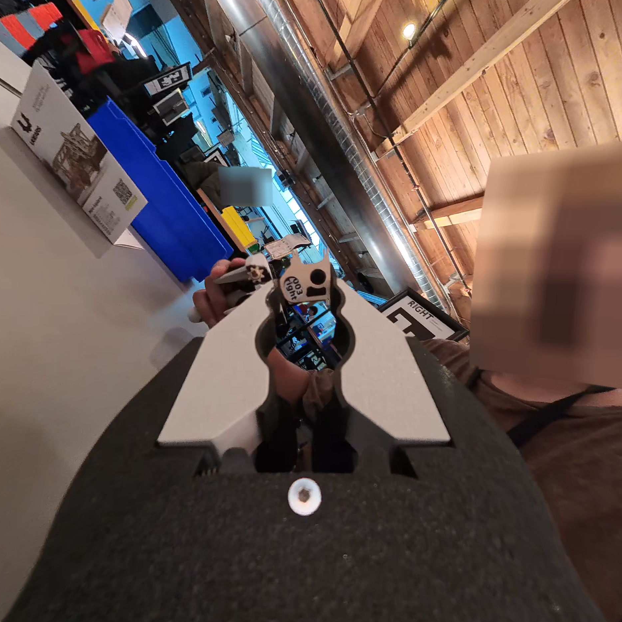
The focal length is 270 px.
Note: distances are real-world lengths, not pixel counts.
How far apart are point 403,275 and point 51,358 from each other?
489.8 centimetres

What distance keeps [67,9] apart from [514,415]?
366.5 cm

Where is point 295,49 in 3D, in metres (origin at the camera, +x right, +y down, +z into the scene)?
(-0.205, -3.339, 3.413)

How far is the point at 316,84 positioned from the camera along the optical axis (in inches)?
138.19

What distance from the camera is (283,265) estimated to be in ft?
8.836

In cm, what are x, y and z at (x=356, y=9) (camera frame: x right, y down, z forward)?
(46.1, -309.1, 274.2)

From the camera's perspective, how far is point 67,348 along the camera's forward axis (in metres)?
0.181

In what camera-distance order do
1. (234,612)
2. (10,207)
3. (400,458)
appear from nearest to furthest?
(234,612)
(400,458)
(10,207)

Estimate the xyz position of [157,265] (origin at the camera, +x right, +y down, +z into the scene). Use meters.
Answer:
(-0.256, -0.076, 0.443)

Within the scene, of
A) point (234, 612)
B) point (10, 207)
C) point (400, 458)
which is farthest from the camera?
point (10, 207)

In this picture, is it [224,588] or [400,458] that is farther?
[400,458]

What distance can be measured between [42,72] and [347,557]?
460 mm

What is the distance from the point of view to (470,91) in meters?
2.653

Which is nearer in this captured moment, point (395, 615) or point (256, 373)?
point (395, 615)

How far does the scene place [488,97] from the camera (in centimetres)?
256.8

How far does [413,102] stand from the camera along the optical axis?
10.610ft

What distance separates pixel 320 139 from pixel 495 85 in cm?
228.5

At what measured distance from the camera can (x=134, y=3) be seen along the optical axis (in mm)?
4761

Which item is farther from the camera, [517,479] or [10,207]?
[10,207]

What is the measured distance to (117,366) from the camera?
0.213 metres

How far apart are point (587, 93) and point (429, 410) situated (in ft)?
10.657

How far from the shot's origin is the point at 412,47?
2.756 meters

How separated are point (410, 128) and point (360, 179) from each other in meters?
0.938
